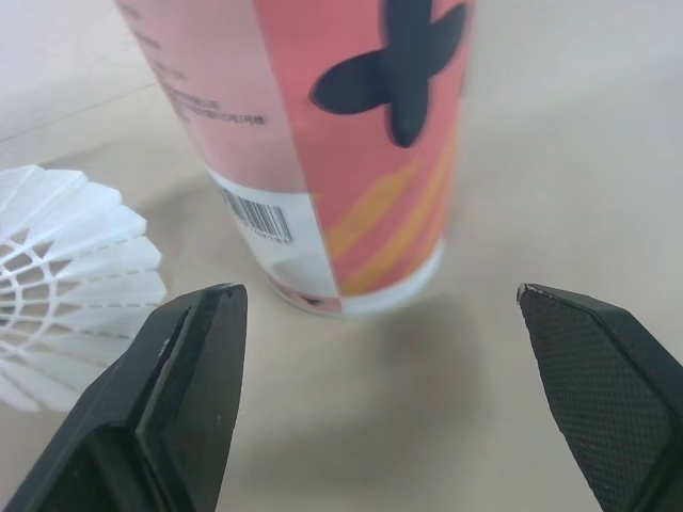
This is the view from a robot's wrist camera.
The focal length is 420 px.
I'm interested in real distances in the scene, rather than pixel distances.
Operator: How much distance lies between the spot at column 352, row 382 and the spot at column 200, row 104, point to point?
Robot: Best guess: 2.9 in.
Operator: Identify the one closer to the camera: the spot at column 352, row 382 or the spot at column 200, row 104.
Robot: The nearer one is the spot at column 200, row 104.
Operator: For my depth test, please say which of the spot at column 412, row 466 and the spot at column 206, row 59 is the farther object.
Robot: The spot at column 412, row 466 is the farther one.
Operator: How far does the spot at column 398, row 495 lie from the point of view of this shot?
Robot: Approximately 3.5 in.
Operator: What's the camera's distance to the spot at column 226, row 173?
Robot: 3.2 in, roughly.
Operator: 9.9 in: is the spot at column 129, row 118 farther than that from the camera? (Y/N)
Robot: N.
